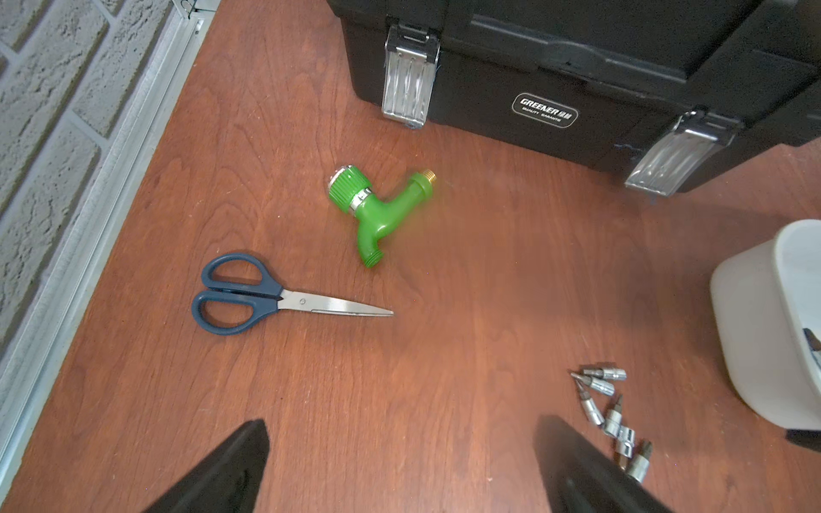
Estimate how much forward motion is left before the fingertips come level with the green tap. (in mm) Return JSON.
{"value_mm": 193}

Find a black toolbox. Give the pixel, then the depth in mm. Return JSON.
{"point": [556, 66], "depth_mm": 228}

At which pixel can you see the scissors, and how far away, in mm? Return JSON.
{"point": [266, 301], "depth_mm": 244}

